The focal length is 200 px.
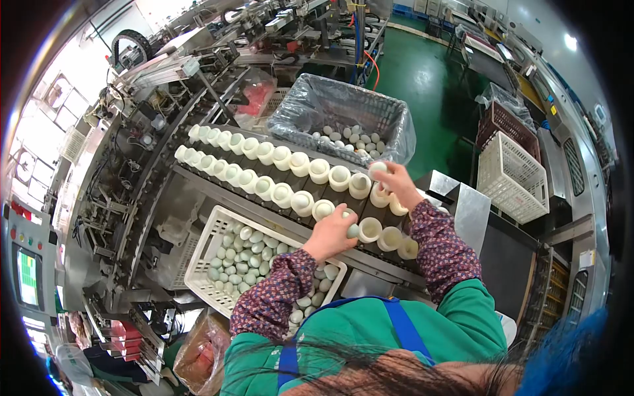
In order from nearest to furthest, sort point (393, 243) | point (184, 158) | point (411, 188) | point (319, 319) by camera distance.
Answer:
1. point (319, 319)
2. point (411, 188)
3. point (393, 243)
4. point (184, 158)

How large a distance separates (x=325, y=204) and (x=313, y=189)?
9.5cm

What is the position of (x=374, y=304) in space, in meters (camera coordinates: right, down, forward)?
(0.112, 0.174, 0.328)

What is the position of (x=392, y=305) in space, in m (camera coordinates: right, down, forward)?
(0.141, 0.172, 0.313)

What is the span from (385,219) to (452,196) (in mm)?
260

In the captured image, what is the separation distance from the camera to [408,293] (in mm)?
502

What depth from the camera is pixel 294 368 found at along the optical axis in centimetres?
22.8

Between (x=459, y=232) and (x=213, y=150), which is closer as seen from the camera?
(x=459, y=232)

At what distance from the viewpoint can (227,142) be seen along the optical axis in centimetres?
64.3

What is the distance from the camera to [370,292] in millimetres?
528

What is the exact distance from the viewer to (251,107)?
1310mm

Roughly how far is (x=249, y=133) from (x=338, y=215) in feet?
1.67

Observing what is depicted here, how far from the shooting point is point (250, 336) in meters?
0.31

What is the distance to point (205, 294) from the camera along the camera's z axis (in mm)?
566

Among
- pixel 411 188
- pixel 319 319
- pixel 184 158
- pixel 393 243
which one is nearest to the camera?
pixel 319 319

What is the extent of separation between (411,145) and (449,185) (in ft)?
0.75

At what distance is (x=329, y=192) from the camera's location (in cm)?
59.8

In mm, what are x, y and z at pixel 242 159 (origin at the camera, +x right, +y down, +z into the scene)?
(-246, -173, 663)

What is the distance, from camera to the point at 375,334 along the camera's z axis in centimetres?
25.5

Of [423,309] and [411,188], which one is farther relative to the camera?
[411,188]

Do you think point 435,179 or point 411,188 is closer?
point 411,188

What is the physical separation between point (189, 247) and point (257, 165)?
2.914 feet

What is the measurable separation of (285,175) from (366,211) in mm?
272
